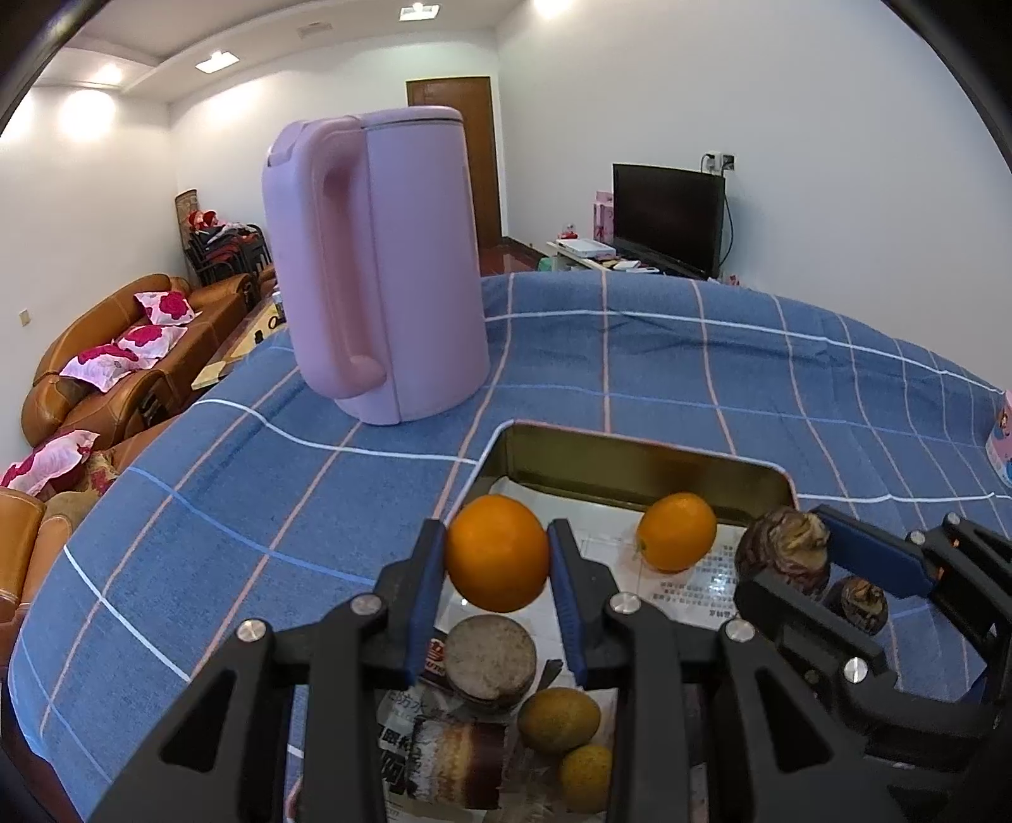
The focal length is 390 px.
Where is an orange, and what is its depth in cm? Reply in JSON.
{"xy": [497, 551], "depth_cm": 10.4}
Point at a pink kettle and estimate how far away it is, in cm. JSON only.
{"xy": [380, 266], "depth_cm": 20.4}
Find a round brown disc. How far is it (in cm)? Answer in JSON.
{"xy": [491, 656], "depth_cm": 11.3}
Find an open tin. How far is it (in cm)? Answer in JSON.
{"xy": [639, 456], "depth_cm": 17.6}
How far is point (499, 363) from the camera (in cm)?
32.8
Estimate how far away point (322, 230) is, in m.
0.148
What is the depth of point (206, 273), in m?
2.641
